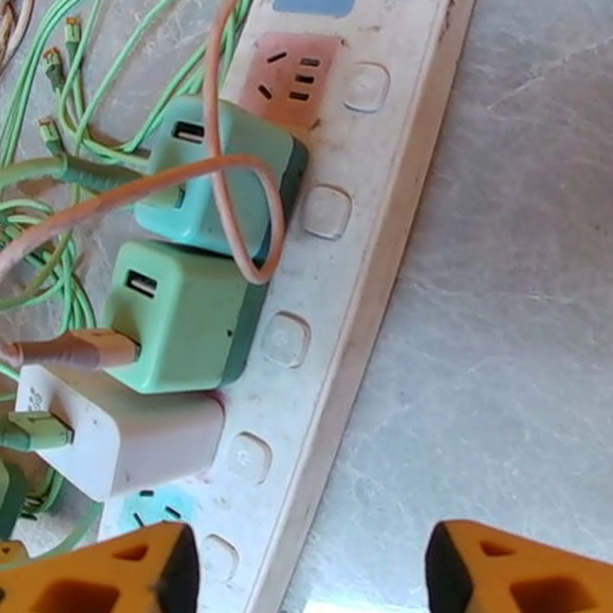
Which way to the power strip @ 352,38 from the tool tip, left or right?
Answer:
right
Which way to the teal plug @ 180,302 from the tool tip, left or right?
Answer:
left
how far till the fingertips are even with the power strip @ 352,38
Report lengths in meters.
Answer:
0.142 m
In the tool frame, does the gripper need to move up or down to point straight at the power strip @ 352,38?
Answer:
up
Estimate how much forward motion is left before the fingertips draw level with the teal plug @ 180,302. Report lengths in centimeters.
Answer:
7.0 cm
